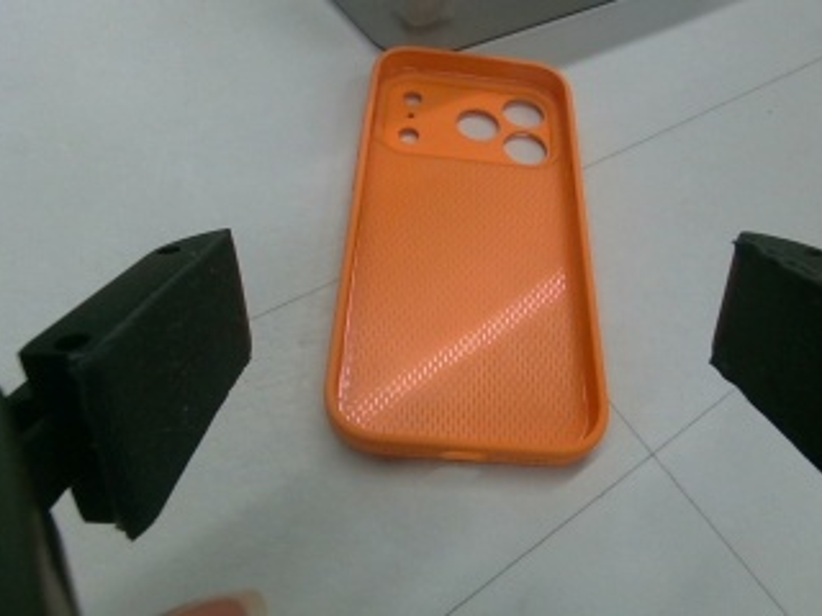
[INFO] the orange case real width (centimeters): 7.6
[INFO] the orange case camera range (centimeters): 15.9
